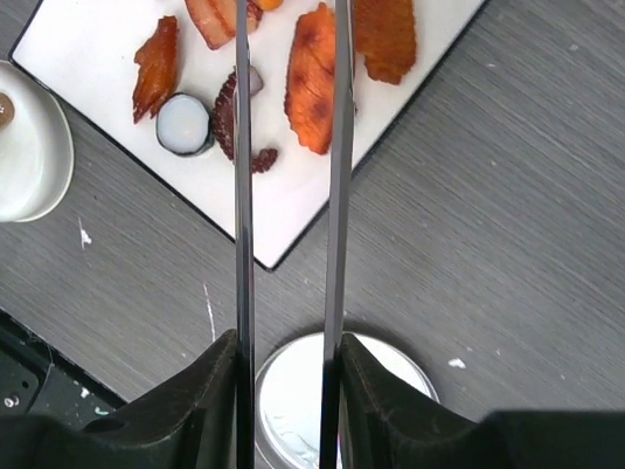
How far ahead, along the approach direction, is the white lid located at <23, 163> from the gripper fingers?
[1] 259 millimetres
[2] 116 millimetres
[3] 173 millimetres
-> [3]
Estimate how far the white plate located at <77, 46> sits to the left or right of the gripper tips.
[1] right by 133 millimetres
[2] left by 133 millimetres
-> [2]
For the white lid located at <23, 163>, what's the left/right correction for the gripper?
[1] right by 179 millimetres
[2] left by 179 millimetres
-> [2]
would 300 millimetres of forward travel leave the gripper short of the white plate located at <77, 46>
[1] Yes
[2] No
-> [2]
